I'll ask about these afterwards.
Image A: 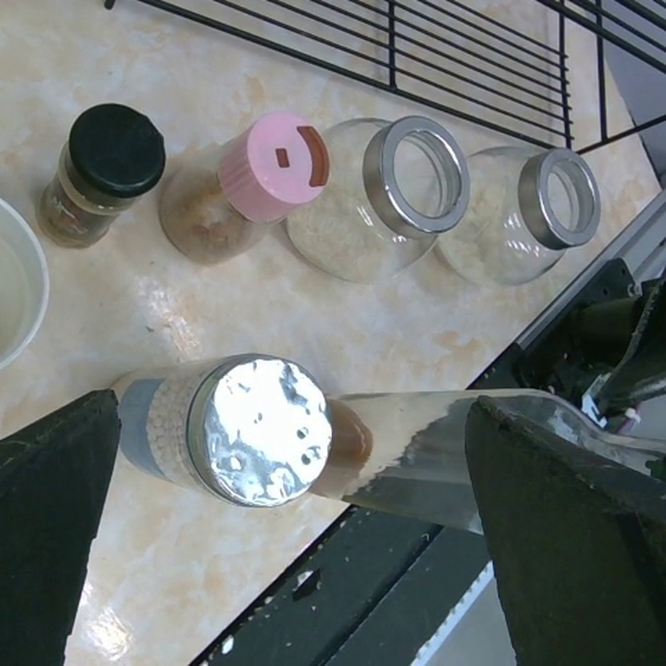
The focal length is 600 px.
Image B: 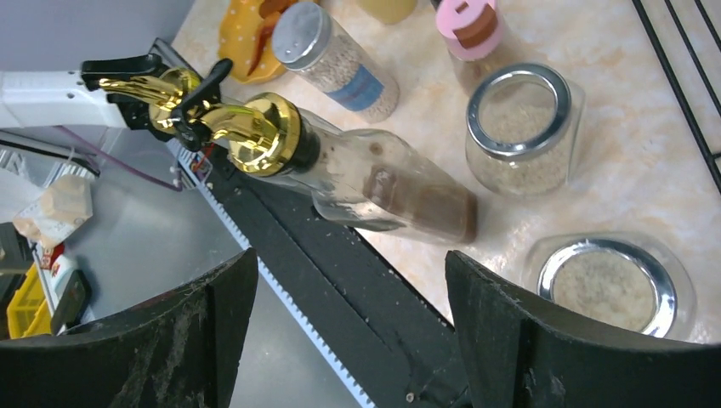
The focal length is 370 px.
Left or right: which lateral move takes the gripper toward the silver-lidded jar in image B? right
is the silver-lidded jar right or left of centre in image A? left
